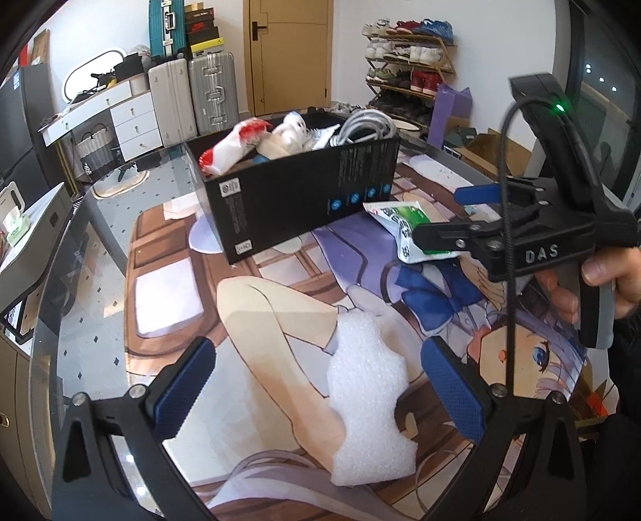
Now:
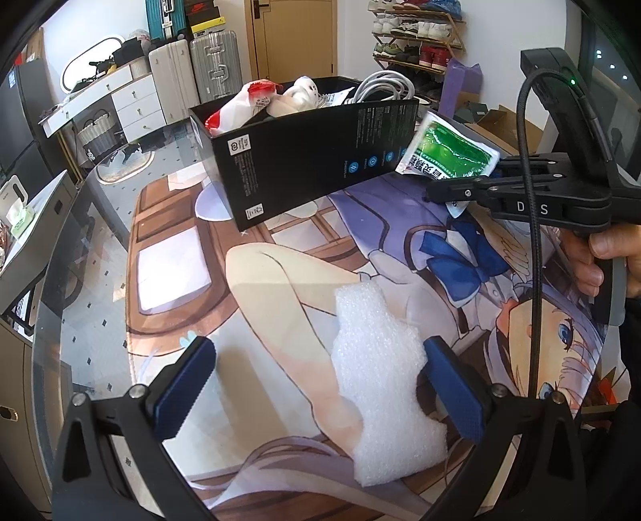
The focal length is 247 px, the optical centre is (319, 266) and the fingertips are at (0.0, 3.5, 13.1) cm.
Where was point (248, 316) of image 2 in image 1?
[236, 343]
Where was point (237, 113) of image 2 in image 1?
[229, 152]
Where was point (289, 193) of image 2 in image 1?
[275, 230]
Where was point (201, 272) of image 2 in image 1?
[194, 301]
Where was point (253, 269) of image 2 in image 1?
[241, 300]
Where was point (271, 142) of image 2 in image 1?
[259, 184]
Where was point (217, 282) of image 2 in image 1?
[209, 311]
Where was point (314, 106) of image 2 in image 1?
[301, 144]
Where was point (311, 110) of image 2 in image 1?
[297, 154]
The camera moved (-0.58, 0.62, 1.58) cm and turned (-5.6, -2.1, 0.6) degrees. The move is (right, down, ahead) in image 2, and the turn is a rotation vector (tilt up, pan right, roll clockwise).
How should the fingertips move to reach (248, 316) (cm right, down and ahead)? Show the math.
In image 1: (236, 343)
Lens distortion: small
Without the rotation = (236, 343) rotated by (5.6, 2.1, -0.6) degrees = (249, 317)
Parallax in x = 249 - 248 = 1 px, too small to triangulate
Depth ≈ 13.0 cm
Right of the camera ≈ -3.9 cm
Down from the camera ≈ 2.8 cm
Offset = (right, down, depth) - fingertips = (-3.9, 2.8, 13.0) - (0.0, 3.5, 13.1) = (-3.9, -0.7, -0.1) cm
Would closing now pinch that exact spot? maybe
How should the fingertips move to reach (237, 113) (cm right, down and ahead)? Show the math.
In image 1: (229, 152)
Lens distortion: too large to triangulate
Depth ≈ 14.2 cm
Right of the camera ≈ -5.7 cm
Down from the camera ≈ -10.8 cm
Offset = (right, down, depth) - fingertips = (-5.7, -10.8, 14.2) - (0.0, 3.5, 13.1) = (-5.7, -14.3, 1.1) cm
Would closing now pinch that exact spot? no
